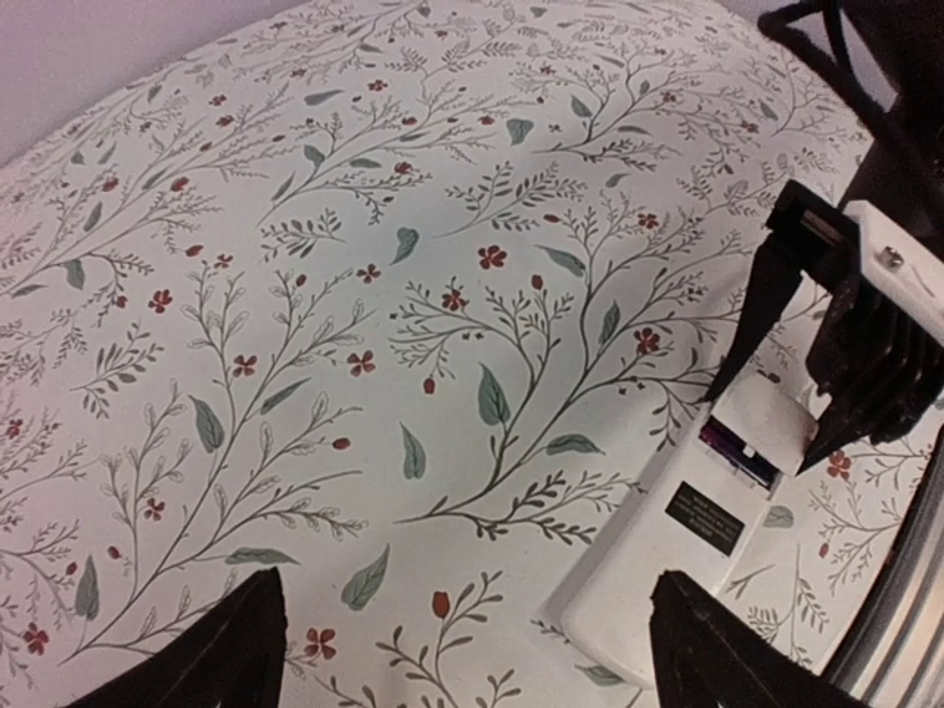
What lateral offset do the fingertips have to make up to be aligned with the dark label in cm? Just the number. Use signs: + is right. +9.4
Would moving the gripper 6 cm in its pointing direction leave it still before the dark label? yes
